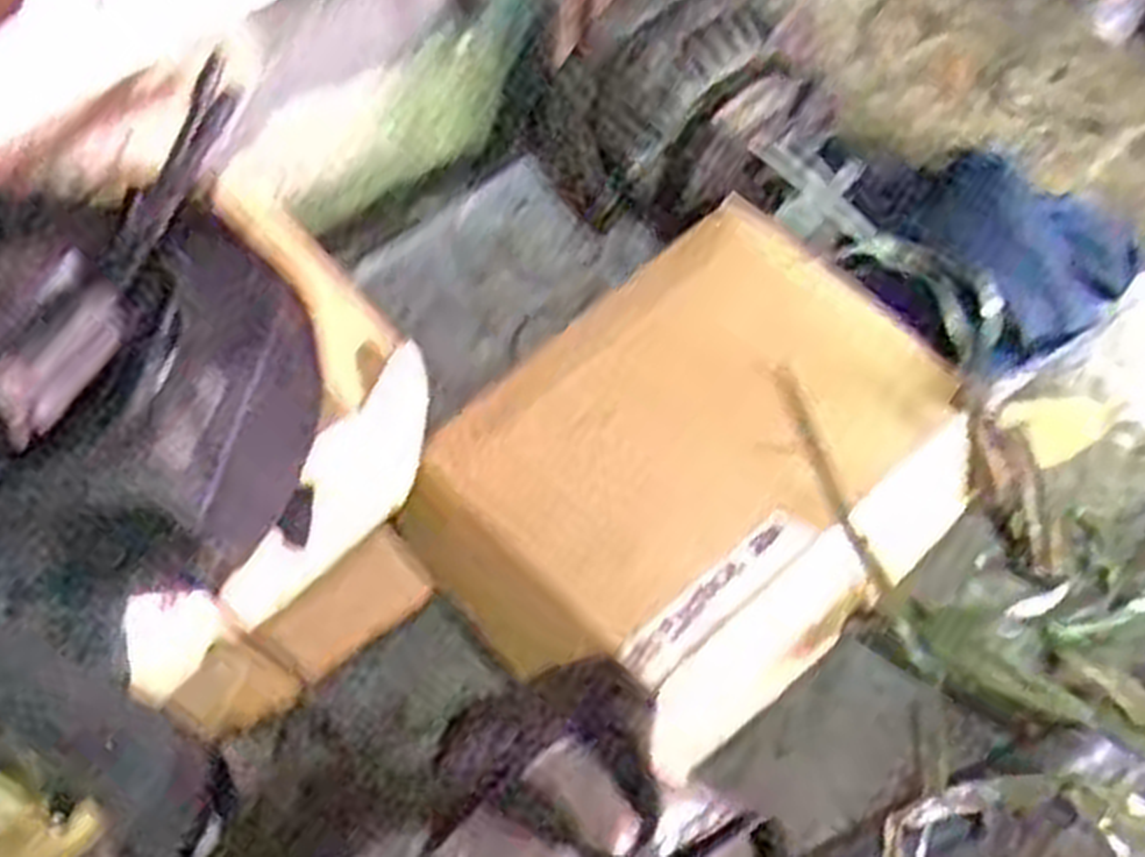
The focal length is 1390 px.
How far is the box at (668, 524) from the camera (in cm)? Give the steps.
Edges: (504, 662), (888, 312)
Real size ≈ 30.2 cm
Size in the image = √((888 - 504)² + (662 - 312)²) = 520 px
Distance = focal length × real size / size in the image = 1390 × 30.2 / 520 = 80.7 cm
